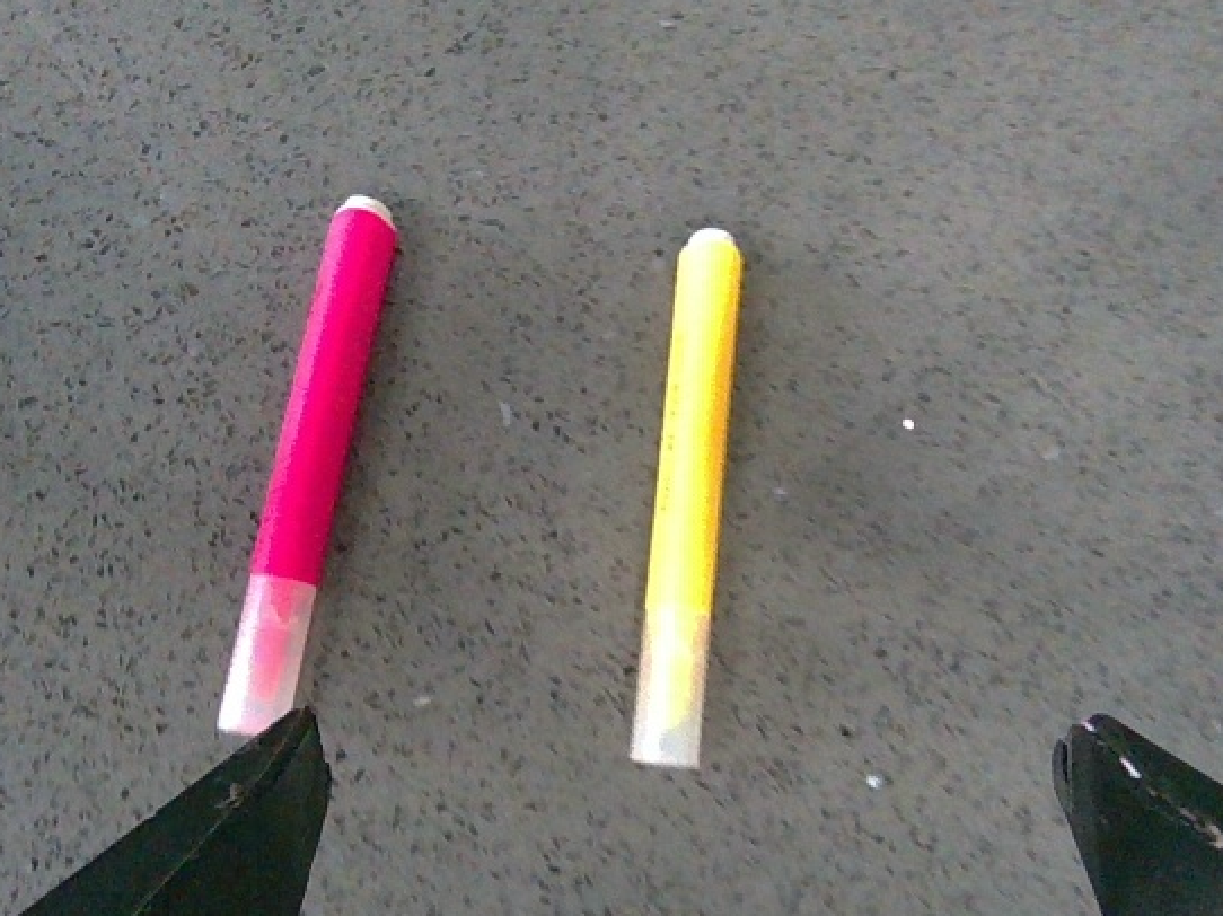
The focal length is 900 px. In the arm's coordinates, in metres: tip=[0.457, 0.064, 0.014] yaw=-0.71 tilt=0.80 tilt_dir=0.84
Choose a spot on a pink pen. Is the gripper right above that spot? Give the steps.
Pink pen: at (289, 556)
Where the gripper would land: (620, 764)
Gap right in the picture ≈ -0.075 m
Gap up in the picture ≈ 0.045 m
Picture right, in the arm's axes = (cos(yaw), sin(yaw)) = (cos(-0.71), sin(-0.71)) = (0.758, -0.652)
Picture up, in the arm's axes = (-sin(yaw), cos(yaw)) = (0.652, 0.758)
Move = gap right × picture right + gap up × picture up = -0.075 × (0.758, -0.652) + 0.045 × (0.652, 0.758) = (-0.028, 0.083) m
Target = tip + move = (0.457, 0.064) + (-0.028, 0.083) = (0.429, 0.147) m
Length of the move = √((-0.028)² + 0.083²) = 0.088 m
Lined up (within 0.02 m)? 0.088 ≥ 0.02, so no
